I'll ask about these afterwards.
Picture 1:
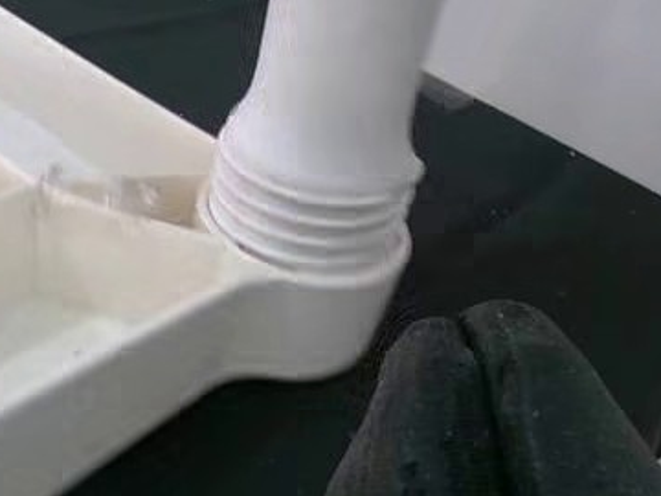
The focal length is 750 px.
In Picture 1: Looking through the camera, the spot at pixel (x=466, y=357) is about 0.079 metres away.
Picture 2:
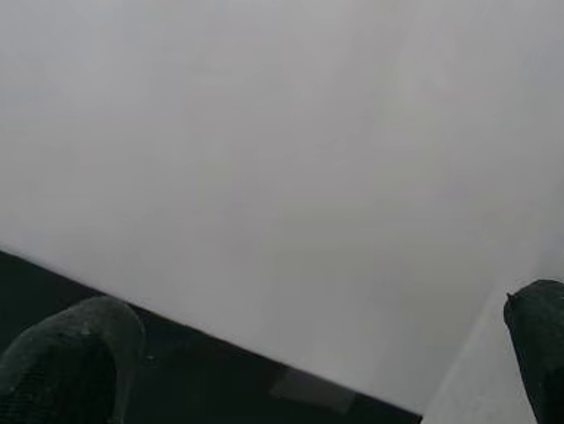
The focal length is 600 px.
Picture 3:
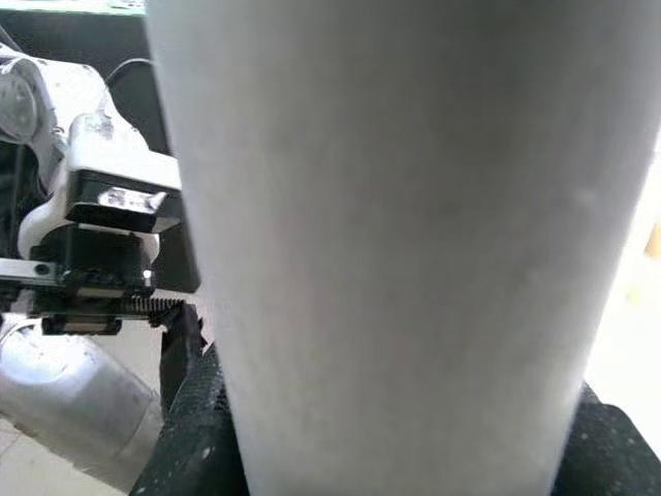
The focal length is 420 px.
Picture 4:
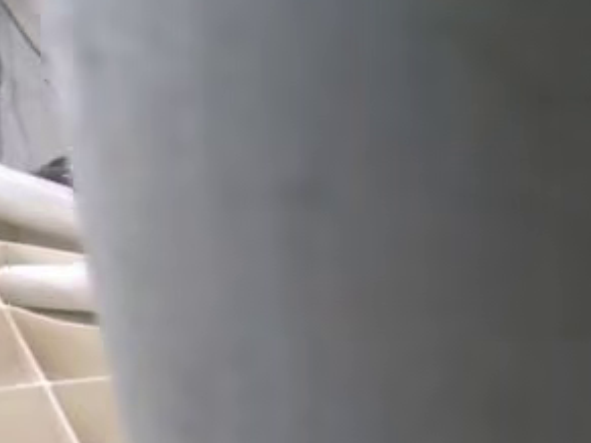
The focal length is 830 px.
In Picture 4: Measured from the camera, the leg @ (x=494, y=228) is 0.044 metres away.
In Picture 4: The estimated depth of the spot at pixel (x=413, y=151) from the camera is 0.044 metres.
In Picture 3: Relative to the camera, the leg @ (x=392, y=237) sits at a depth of 0.046 metres.
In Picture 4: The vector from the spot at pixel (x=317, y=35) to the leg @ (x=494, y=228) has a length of 0.014 metres.
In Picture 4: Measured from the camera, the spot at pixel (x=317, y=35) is 0.044 metres away.
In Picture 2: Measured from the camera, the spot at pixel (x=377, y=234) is 0.372 metres away.
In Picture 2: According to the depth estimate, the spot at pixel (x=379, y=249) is 0.376 metres from the camera.
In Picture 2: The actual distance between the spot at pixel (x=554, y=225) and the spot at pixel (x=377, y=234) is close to 0.275 metres.
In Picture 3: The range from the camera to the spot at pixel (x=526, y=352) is 0.052 metres.
